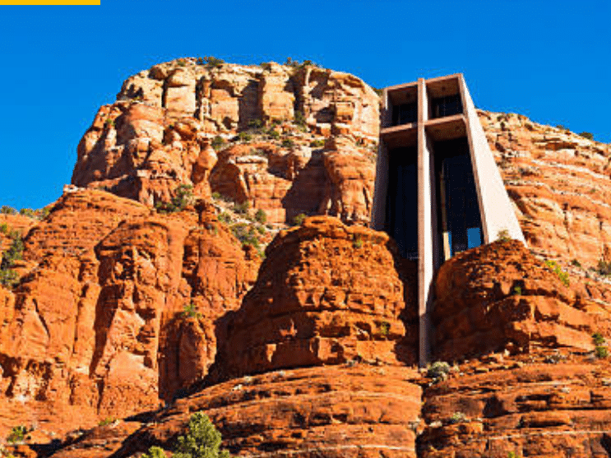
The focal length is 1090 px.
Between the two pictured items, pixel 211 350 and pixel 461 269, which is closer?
pixel 461 269

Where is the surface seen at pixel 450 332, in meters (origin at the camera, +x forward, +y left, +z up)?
(53.03, -7.05, -5.05)

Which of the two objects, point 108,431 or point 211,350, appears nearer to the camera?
point 108,431

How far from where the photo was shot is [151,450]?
44.0 meters

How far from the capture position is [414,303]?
5654 centimetres

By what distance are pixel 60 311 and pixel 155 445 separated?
31.1 metres

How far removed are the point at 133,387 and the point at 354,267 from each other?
25136mm

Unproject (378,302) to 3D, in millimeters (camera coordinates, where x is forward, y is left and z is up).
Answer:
(54663, -3676, -3675)

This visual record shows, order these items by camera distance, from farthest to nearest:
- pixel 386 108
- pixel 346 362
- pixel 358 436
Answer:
pixel 386 108
pixel 346 362
pixel 358 436

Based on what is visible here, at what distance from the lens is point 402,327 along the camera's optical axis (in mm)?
54341

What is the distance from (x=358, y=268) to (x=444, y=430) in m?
14.1

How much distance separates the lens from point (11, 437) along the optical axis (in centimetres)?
6275

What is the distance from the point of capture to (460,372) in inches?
1904

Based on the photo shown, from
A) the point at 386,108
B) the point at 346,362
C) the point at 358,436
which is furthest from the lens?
the point at 386,108

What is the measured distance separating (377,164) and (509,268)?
58.1ft

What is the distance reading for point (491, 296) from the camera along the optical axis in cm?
5172

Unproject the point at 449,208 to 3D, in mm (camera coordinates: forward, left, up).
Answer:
(65422, -8639, 1233)

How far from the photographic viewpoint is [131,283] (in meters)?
79.8

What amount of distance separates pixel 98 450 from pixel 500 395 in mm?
18599

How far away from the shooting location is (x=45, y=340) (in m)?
73.7

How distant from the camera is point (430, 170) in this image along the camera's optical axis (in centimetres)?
6607

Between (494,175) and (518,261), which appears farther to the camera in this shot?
(494,175)

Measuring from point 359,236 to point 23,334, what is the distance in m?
27.0
